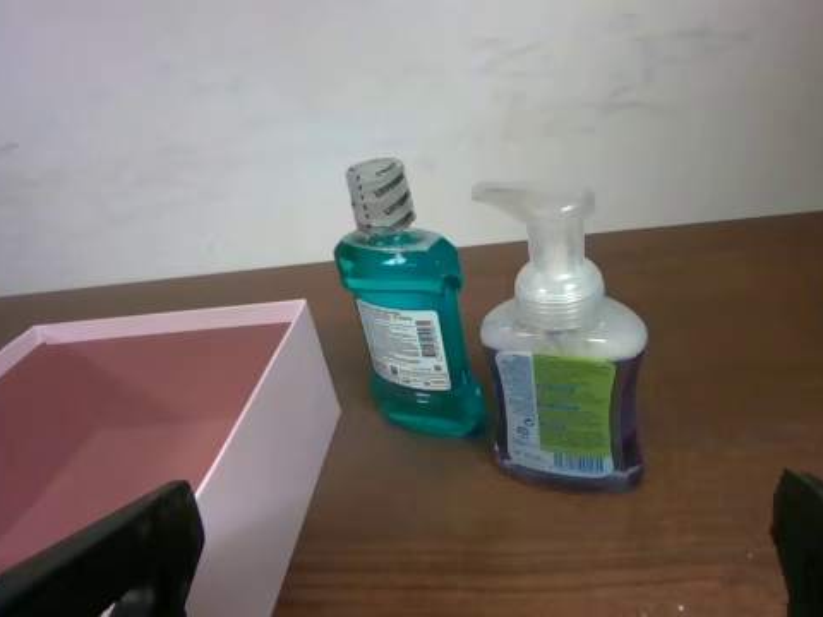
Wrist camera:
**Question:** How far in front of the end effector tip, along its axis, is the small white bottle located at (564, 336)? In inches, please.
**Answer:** about 6.3 in

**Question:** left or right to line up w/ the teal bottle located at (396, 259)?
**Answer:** left

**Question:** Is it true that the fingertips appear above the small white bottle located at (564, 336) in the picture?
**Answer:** no

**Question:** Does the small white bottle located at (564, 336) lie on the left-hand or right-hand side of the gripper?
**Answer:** right

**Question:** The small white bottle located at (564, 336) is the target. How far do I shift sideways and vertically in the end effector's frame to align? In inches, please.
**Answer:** 1.8 in to the right and 2.0 in down

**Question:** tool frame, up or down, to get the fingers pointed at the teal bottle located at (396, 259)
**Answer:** down

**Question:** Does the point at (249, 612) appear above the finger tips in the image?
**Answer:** no

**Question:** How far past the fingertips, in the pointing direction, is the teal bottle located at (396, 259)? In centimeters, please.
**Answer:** about 21.1 cm

